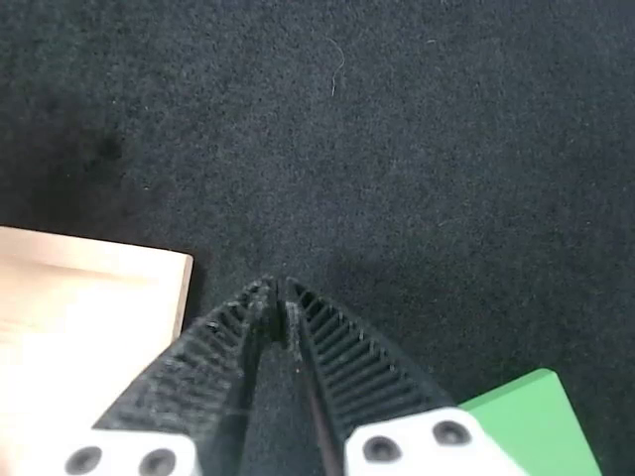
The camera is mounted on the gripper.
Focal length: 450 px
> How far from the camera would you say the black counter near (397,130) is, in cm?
16.1 centimeters
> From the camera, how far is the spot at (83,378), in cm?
14.5 centimeters
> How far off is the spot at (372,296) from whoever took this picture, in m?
0.152 meters
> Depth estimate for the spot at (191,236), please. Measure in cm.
15.3 centimeters
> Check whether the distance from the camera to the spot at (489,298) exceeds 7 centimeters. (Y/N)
Y
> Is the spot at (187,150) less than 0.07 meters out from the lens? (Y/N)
N
